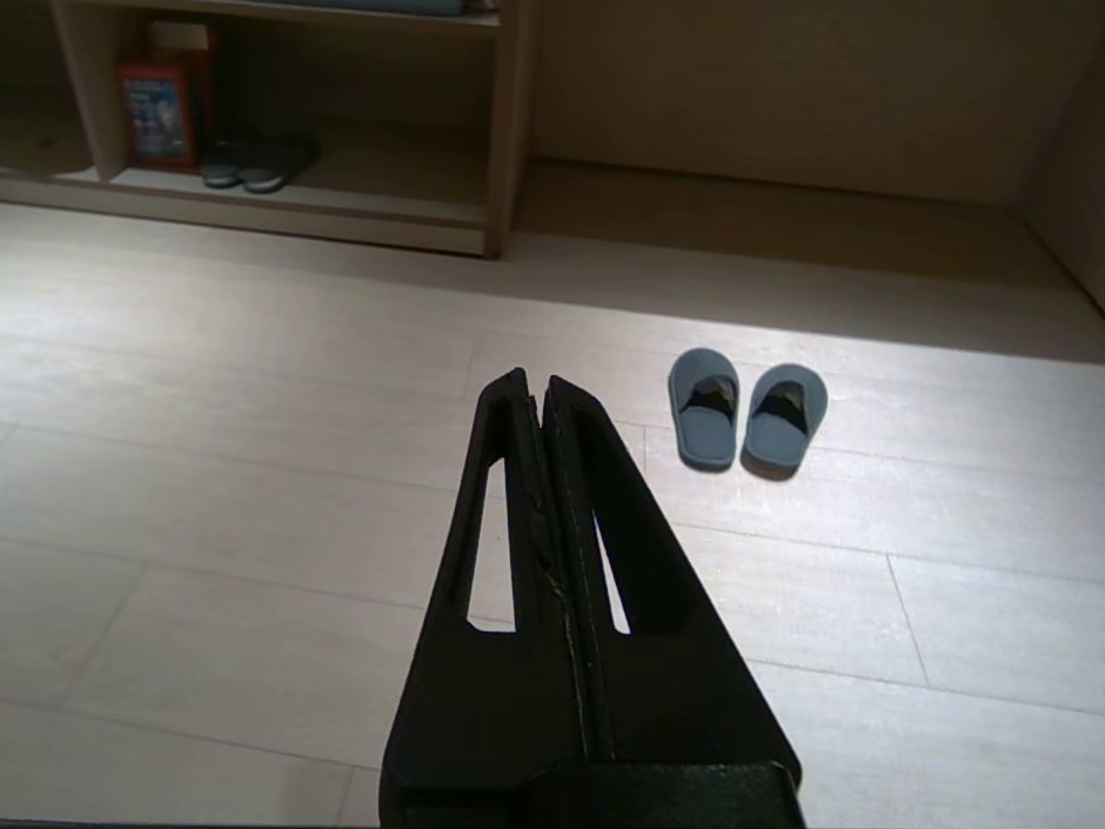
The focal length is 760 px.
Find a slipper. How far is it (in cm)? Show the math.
Pixel: (703, 374)
Edge pixels: (672, 409), (736, 409)
Apparent size = 736 - 672 = 64 px
True size ~ 9.6 cm
Distance from the camera = focal length * true size / apparent size = 760 * 9.6 / 64 = 114.0 cm
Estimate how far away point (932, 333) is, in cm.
138.4
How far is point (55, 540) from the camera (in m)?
0.937
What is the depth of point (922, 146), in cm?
173.9
